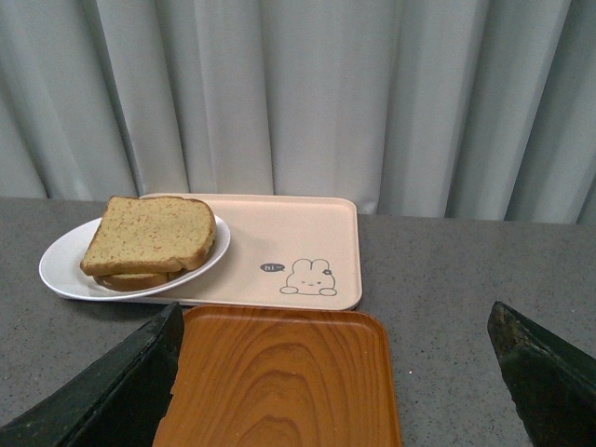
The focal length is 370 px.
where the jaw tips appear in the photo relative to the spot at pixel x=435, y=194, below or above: below
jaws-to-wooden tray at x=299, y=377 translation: left by 8 millimetres / down by 227 millimetres / forward by 156 millimetres
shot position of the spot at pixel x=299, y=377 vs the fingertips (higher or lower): lower
